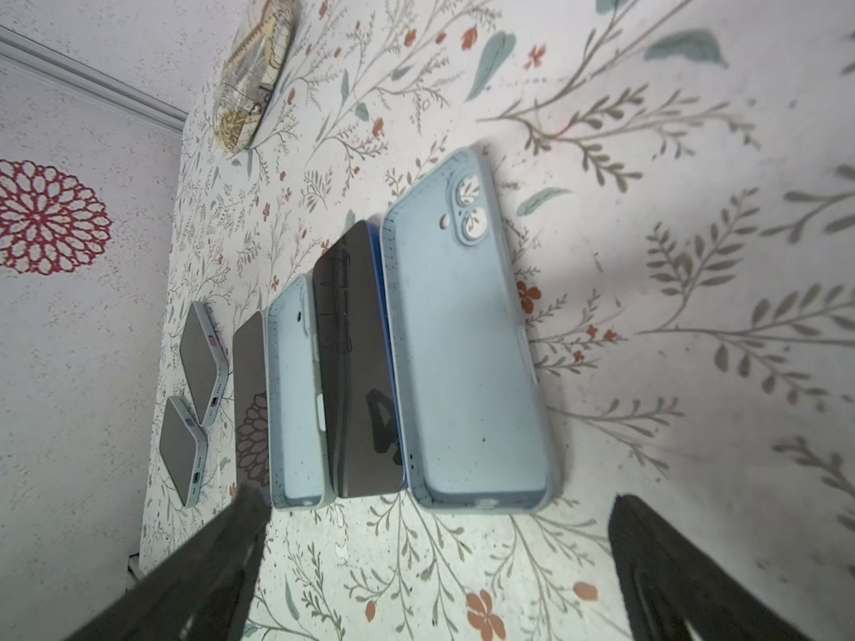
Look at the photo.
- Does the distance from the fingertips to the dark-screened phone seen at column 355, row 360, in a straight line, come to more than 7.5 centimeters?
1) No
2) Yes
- 2
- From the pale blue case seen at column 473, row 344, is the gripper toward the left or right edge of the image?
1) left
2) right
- 1
